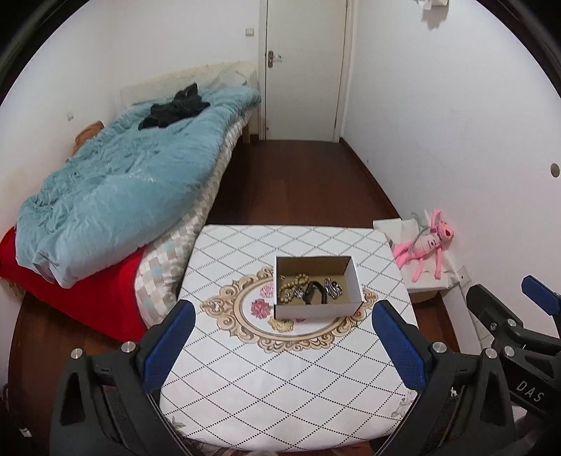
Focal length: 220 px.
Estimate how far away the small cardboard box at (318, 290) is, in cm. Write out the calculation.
Actual size ≈ 13.5 cm
Endpoints: (318, 256), (318, 318)
Size in the image = 318 − 256 = 62 px
Depth = focal length × actual size ÷ size in the image = 220 × 13.5 ÷ 62 = 47.9 cm
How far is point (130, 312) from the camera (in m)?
0.419
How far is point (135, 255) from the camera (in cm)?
45.3
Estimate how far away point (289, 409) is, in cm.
29.8
